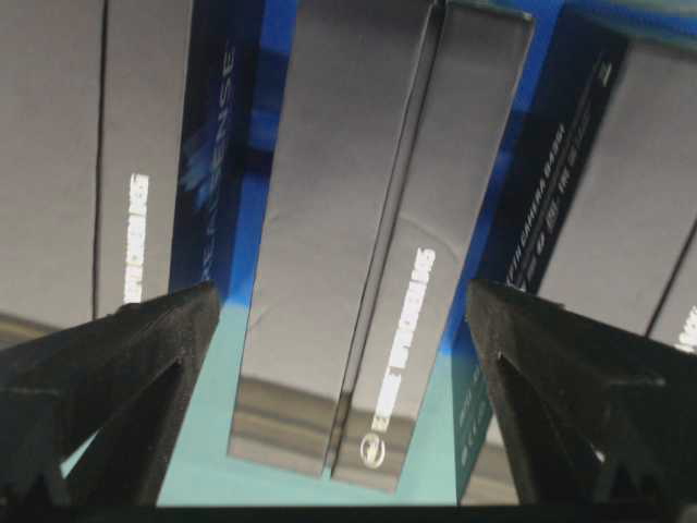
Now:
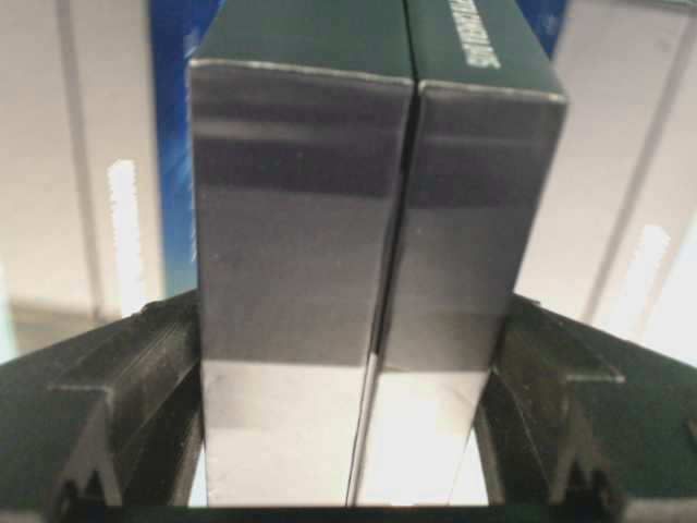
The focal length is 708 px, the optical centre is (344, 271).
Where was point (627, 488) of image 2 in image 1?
on the gripper
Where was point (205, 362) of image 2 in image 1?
moved
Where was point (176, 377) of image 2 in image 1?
on the gripper
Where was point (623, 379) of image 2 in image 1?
on the gripper
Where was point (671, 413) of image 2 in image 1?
on the gripper
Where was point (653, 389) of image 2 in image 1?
on the gripper
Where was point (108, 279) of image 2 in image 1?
[104, 303]
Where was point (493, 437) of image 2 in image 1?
on the gripper
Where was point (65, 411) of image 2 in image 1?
on the gripper
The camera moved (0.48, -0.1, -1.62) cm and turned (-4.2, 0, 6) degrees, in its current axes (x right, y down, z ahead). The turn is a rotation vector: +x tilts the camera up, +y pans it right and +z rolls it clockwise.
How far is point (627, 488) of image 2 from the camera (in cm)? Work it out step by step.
Same point in image 1: it moves with the camera, so can't triangulate
Depth: about 7.7 cm
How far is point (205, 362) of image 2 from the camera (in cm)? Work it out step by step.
Same point in image 1: it moved, so can't triangulate
Depth: about 11.9 cm
